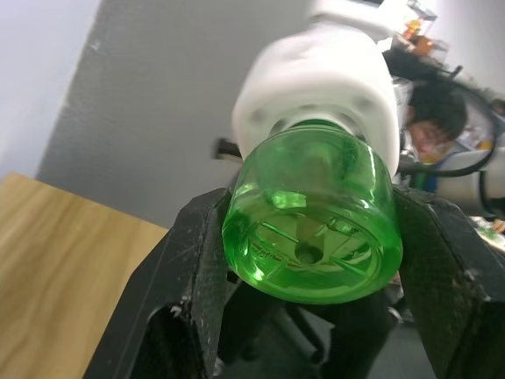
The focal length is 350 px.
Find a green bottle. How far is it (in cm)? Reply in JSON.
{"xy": [310, 233], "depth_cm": 8.3}
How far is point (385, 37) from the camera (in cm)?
15.0
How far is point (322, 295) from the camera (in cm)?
9.1
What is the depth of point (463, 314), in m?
0.060
